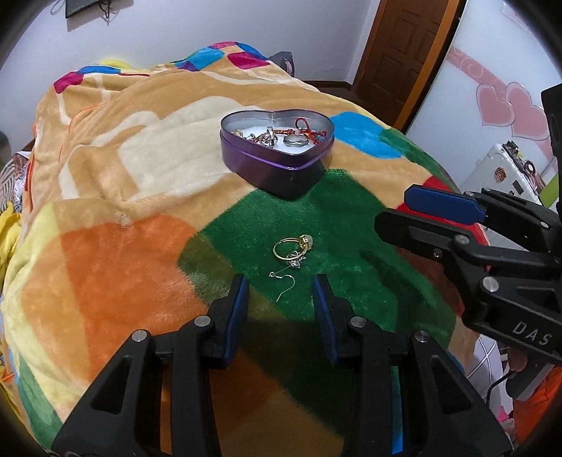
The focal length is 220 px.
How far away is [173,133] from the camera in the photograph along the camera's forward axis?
0.196 m

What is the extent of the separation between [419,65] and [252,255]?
1.929 meters

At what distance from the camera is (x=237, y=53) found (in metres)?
0.520

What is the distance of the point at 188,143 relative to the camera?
189 millimetres

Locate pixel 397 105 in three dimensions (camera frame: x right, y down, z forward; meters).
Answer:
(0.999, -1.048, 1.457)

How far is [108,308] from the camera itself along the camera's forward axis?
72 mm

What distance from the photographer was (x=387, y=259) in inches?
5.34

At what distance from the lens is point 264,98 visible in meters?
0.257

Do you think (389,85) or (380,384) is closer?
(380,384)

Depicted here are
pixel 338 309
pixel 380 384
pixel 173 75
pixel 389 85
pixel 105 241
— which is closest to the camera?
pixel 380 384

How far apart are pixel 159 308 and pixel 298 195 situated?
0.386 ft

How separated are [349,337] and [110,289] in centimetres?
11.0

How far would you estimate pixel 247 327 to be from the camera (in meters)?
0.100

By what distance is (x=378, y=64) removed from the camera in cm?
139.9

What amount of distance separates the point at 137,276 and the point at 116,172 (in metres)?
0.129

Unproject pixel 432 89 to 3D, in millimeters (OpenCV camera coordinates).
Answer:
(774, -700, 729)

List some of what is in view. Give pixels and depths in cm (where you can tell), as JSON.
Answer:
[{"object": "small sparkly earring", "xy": [296, 261], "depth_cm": 13.0}, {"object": "brown door", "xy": [404, 52]}, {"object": "silver ear hook", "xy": [294, 281], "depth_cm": 12.2}, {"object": "purple heart-shaped tin", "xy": [277, 165], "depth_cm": 13.9}, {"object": "white cabinet", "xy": [505, 168]}]

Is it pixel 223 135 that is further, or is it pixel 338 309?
pixel 223 135
